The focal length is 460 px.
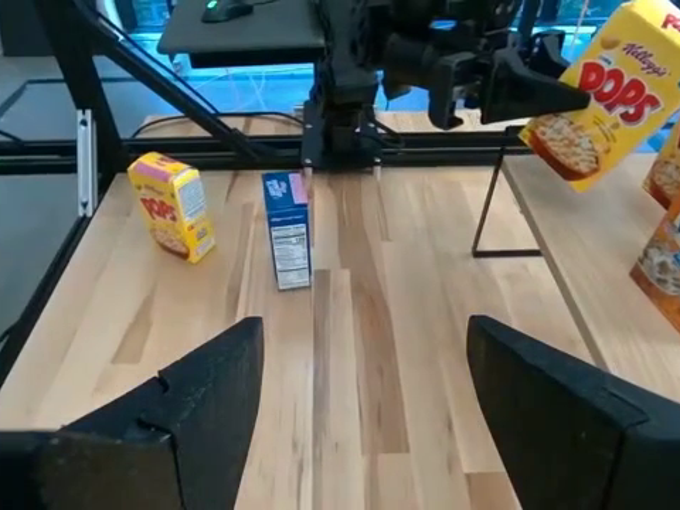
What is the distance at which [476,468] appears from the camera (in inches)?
15.97

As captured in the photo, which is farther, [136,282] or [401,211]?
[401,211]

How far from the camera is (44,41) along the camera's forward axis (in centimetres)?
316.0

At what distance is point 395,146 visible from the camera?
749mm

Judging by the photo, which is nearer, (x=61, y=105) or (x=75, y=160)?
(x=75, y=160)

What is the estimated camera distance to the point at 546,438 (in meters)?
0.08

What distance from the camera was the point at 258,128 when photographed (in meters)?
0.82

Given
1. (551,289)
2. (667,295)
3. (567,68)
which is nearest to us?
(667,295)

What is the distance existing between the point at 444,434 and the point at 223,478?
1.279 feet

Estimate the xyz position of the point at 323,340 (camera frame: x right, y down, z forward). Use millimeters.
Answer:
(-18, 93, 499)

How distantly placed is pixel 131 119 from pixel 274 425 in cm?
66.4

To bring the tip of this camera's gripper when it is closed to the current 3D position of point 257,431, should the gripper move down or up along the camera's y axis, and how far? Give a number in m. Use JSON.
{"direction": "down", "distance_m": 0.146}

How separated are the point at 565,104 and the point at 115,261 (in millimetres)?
530

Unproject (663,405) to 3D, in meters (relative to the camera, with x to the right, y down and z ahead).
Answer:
(0.045, 0.021, 0.065)

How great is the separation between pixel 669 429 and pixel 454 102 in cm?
34.3

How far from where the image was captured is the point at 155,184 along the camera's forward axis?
0.51 meters

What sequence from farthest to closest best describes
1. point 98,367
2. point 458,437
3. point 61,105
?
point 61,105 → point 98,367 → point 458,437

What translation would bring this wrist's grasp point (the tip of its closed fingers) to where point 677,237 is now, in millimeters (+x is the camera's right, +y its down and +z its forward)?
(224, -31, 210)

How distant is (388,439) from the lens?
42.2 cm

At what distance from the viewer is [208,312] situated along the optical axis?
526 mm

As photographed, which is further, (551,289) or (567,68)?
(551,289)

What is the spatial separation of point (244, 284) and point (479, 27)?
367mm

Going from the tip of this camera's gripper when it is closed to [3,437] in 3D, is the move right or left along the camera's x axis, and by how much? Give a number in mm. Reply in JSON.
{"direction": "left", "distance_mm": 34}

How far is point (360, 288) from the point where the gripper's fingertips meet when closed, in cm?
44.6

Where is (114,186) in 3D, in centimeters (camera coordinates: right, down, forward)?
(-34.9, -10.6, 69.8)

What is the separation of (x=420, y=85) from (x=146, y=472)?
1.511 feet

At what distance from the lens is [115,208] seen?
65.8 cm
